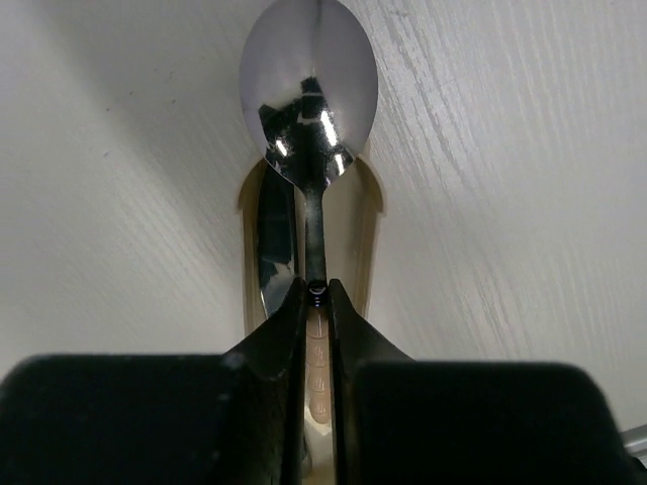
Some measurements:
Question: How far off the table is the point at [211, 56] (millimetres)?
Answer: Measured up from the table, the point at [211, 56] is at 0 millimetres.

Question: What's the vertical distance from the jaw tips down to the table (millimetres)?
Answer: The tool tip's height over the table is 15 millimetres.

